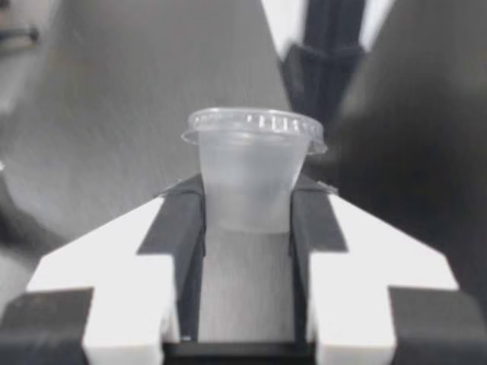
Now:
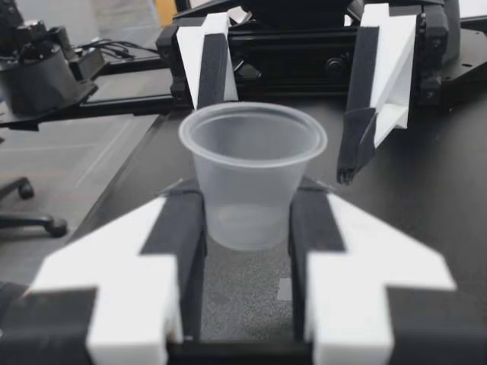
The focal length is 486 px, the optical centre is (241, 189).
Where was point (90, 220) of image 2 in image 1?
[56, 31]
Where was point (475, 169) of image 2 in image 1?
out of view
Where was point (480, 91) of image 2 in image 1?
out of view
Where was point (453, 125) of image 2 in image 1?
out of view
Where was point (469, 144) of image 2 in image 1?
out of view
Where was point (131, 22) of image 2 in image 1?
out of view
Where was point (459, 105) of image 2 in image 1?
out of view
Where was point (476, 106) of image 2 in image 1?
out of view
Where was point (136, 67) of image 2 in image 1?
out of view
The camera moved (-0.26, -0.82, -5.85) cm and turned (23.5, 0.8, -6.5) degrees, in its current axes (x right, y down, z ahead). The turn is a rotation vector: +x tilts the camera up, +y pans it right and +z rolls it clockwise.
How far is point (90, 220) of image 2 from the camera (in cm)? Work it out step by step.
Same point in image 1: (56, 31)
Lens distortion: small
Without the rotation = (56, 31) rotated by (-23.5, -0.8, 6.5) degrees = (65, 216)
Parallax in x = 65 - 90 = -25 px
Pixels from centre = 65 - 241 = -176 px
Depth = (focal length × move right - pixels from centre × move ahead) / parallax = (486 × (-0.26) - (-176) × (-5.85)) / (-25) = (-126.36 - 1029.6) / (-25) = -1155.96 / (-25) = 46.2 cm
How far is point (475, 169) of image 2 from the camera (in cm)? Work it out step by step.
Same point in image 1: out of view, so can't triangulate
Depth ≈ 41.5 cm
